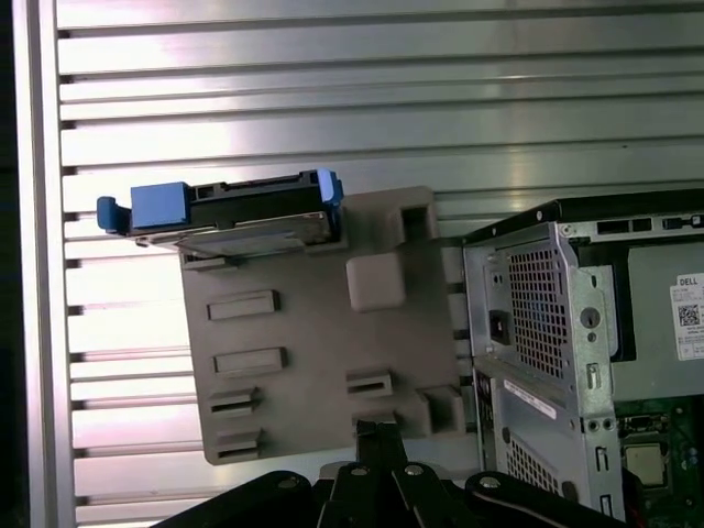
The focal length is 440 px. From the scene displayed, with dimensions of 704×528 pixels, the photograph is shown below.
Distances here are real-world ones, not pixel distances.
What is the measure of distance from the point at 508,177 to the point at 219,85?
264 mm

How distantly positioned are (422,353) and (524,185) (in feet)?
0.56

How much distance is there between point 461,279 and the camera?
37.3cm

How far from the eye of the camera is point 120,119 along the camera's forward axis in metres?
0.37

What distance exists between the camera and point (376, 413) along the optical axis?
0.36 meters

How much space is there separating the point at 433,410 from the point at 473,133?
237 millimetres

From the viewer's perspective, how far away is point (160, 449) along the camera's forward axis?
14.26 inches

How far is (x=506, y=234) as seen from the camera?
26.8 cm

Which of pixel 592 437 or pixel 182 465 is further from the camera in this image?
pixel 182 465

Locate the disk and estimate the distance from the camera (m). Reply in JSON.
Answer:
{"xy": [232, 215], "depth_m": 0.216}

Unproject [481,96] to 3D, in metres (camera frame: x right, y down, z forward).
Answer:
(0.113, -0.152, 0.380)

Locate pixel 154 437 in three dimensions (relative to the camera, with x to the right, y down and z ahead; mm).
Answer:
(-166, 141, 362)

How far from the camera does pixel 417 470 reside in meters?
0.11

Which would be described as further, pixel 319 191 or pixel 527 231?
pixel 527 231

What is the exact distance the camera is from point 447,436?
0.33 m

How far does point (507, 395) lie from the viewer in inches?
11.35

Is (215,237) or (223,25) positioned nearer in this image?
(215,237)

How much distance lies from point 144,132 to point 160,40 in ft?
0.27
